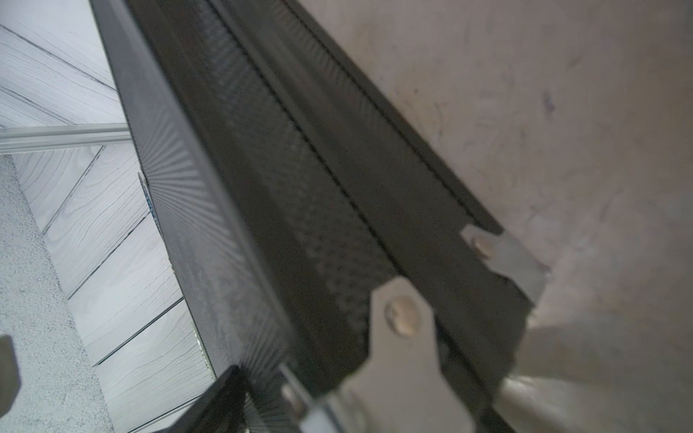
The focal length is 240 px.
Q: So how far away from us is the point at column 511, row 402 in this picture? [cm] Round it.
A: about 8 cm
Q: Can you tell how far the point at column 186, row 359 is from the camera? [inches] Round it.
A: about 19 in
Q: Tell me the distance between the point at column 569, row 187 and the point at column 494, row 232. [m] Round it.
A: about 0.02 m
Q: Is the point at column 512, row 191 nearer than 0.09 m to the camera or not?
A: yes
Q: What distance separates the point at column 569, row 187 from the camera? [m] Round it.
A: about 0.05 m
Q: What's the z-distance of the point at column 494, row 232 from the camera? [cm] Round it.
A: about 7 cm
